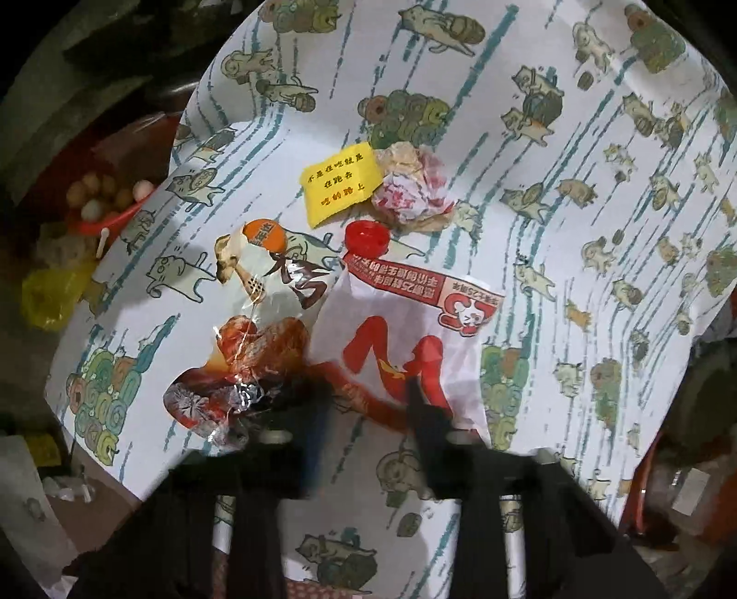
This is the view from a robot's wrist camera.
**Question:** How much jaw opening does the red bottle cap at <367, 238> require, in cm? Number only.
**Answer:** 2.9

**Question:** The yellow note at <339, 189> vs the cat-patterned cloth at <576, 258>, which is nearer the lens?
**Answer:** yellow note

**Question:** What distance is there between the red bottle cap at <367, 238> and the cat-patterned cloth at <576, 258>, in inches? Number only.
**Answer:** 8.1

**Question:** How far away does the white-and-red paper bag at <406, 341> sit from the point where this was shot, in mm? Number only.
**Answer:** 165

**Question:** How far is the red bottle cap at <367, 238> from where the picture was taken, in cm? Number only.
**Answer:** 18.3

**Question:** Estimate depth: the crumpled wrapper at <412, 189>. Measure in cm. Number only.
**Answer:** 16.1

